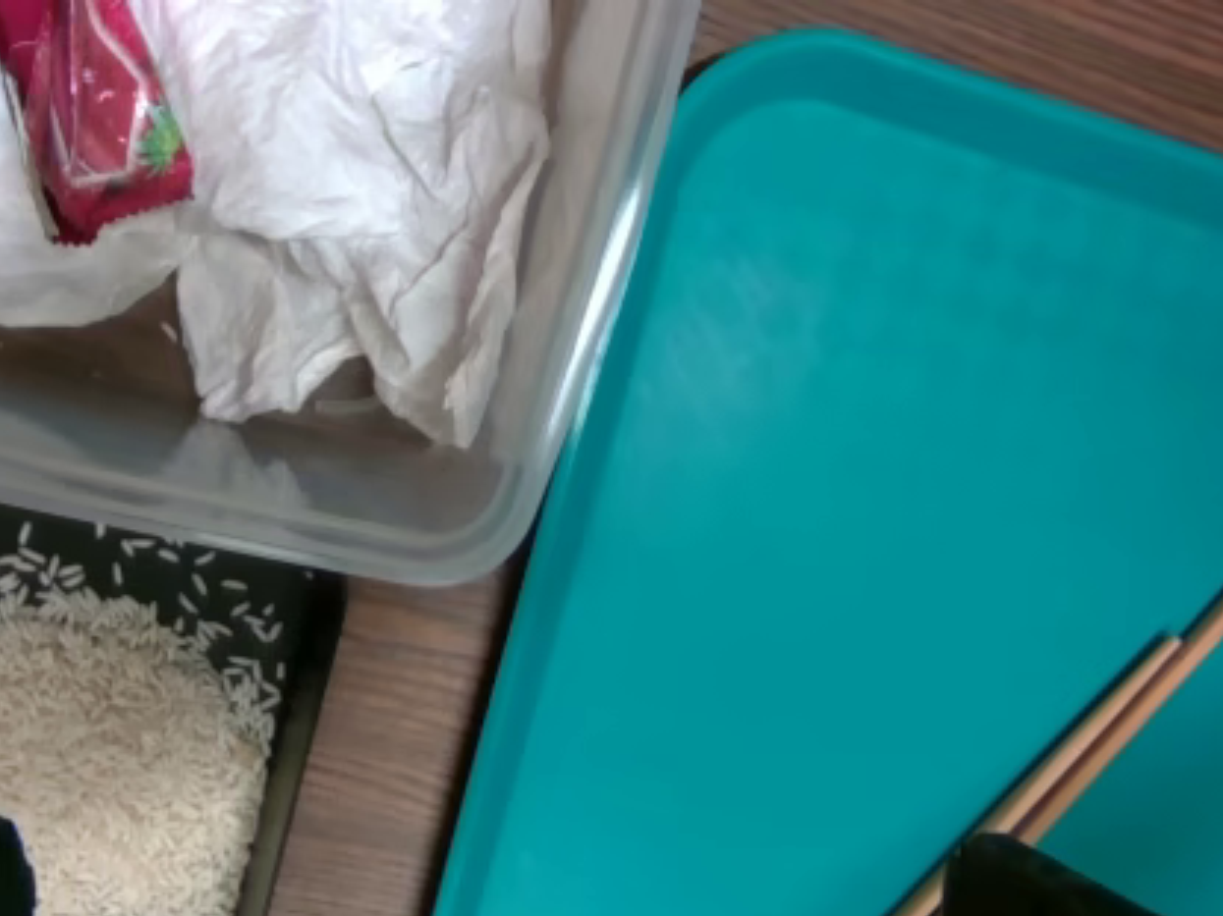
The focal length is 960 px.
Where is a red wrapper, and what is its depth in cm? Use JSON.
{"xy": [113, 163], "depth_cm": 21.9}
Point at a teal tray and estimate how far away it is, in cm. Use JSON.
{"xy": [1015, 372], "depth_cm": 28.7}
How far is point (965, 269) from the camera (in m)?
0.280
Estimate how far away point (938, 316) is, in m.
0.281
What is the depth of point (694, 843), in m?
0.308
